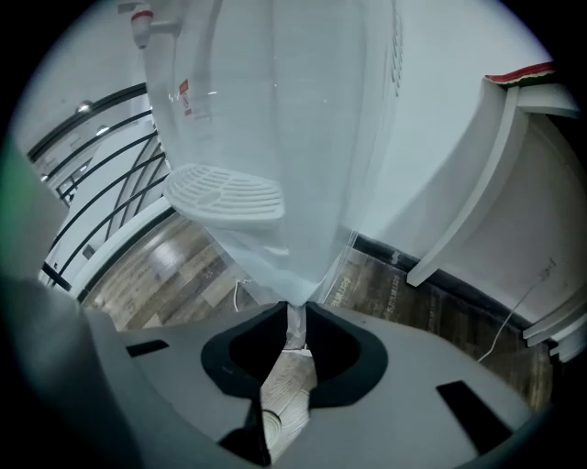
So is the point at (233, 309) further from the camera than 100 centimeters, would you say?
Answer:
no
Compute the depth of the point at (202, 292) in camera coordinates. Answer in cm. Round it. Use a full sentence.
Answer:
Relative to the camera, the point at (202, 292) sits at a depth of 48 centimeters.
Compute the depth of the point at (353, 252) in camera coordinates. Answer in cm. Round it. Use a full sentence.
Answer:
The point at (353, 252) appears at a camera distance of 61 centimeters.
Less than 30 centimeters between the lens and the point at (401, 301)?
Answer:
no
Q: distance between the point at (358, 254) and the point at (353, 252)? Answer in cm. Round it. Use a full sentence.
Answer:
The segment joining the point at (358, 254) and the point at (353, 252) has a length of 2 centimeters.
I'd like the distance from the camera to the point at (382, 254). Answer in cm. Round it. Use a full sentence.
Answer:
The point at (382, 254) appears at a camera distance of 55 centimeters.
